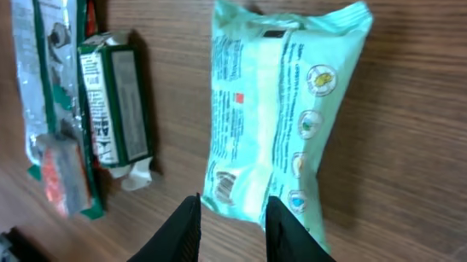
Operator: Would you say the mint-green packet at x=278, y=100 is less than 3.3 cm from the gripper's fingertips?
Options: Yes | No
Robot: No
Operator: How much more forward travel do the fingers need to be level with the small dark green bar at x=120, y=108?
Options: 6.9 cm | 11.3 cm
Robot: 11.3 cm
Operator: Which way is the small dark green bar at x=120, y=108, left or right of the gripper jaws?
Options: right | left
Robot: left
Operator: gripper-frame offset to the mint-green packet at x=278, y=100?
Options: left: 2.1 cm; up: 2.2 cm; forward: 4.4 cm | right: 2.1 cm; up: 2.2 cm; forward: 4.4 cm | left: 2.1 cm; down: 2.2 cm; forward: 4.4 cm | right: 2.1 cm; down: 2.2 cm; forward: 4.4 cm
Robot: right: 2.1 cm; up: 2.2 cm; forward: 4.4 cm
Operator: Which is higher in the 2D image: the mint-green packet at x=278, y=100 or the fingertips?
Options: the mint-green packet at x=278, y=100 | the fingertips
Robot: the mint-green packet at x=278, y=100
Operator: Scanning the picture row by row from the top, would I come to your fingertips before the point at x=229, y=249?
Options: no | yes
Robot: yes
